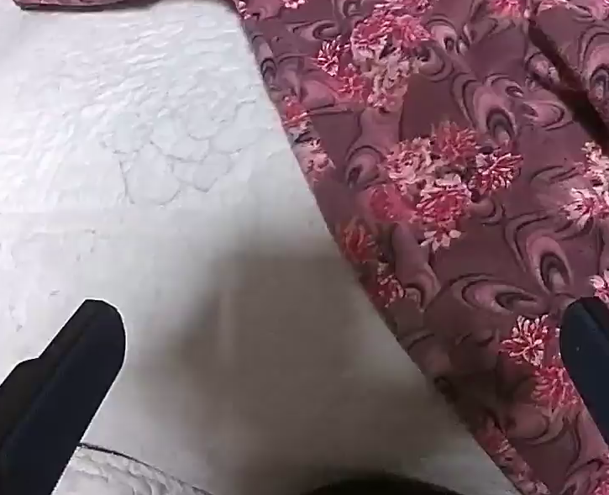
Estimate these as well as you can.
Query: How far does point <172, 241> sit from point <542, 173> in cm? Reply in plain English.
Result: Roughly 15.3 cm.
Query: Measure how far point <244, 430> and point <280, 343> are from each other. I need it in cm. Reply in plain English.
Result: Roughly 4.0 cm.
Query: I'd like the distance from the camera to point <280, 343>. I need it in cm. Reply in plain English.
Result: Its depth is about 20.0 cm.
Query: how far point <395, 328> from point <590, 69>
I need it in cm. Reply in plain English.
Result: Close to 12.7 cm.
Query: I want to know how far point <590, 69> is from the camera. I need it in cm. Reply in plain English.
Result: I'd estimate 17.5 cm.
